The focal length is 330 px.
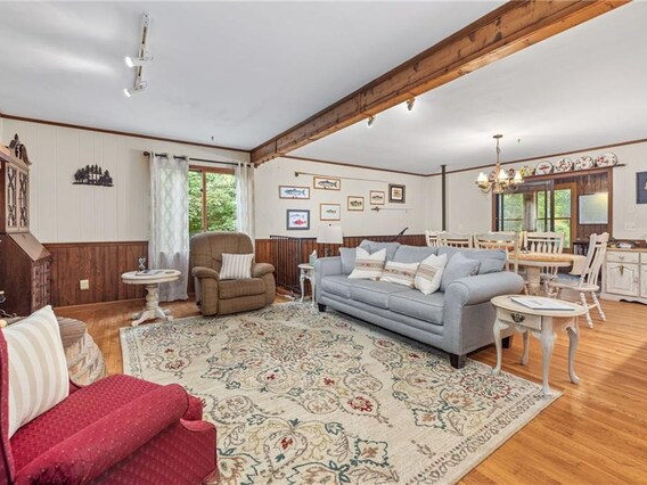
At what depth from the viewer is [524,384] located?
7.59 feet

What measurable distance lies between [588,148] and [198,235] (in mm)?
6411

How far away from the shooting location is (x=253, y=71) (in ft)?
9.51

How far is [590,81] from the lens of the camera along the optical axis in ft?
9.77

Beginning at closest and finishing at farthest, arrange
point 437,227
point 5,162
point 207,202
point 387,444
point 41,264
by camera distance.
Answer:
point 387,444 < point 5,162 < point 41,264 < point 207,202 < point 437,227

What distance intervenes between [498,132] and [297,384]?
436 centimetres

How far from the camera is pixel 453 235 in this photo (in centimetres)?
436

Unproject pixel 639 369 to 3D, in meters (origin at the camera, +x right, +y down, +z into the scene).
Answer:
(2.47, 0.99, 2.51)

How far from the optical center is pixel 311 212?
654 centimetres

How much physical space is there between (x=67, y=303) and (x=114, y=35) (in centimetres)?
364

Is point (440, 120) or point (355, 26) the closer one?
point (355, 26)

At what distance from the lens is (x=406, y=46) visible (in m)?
2.48

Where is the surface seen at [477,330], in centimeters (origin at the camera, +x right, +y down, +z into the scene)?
(125, 71, 263)

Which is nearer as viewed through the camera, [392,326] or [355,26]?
[355,26]

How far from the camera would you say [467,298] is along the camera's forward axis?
2.49 metres

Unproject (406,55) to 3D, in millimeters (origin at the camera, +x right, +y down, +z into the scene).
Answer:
(658, -1487, 2607)

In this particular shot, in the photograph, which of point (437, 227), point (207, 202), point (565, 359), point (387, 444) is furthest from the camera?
point (437, 227)

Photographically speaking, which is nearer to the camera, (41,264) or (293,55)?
(293,55)

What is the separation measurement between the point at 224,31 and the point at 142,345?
2766 millimetres

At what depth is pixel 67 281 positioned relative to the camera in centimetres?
451

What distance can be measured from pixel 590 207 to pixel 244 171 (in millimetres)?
5978

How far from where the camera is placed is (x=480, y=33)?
2.17m

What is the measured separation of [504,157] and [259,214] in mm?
4775
